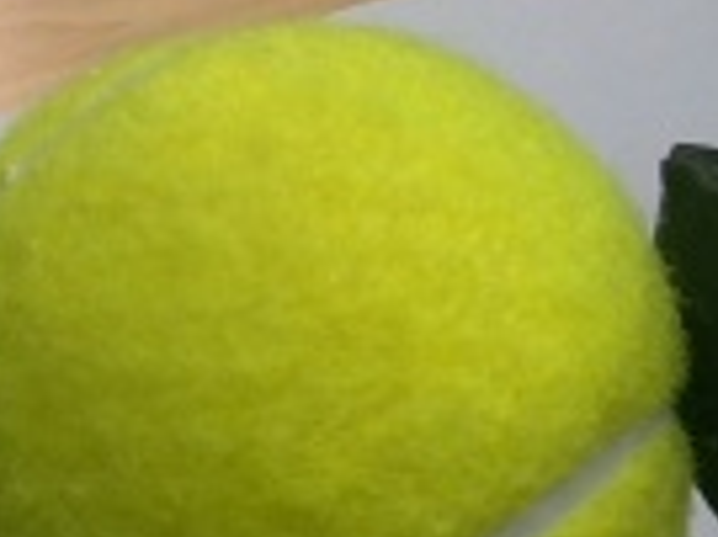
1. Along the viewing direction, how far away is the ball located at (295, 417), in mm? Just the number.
65
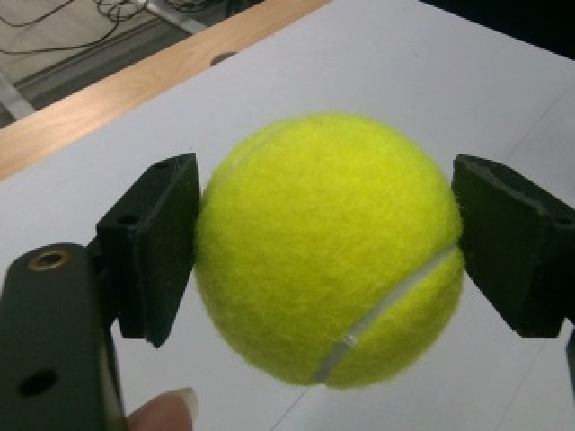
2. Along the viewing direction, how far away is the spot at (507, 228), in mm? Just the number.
79
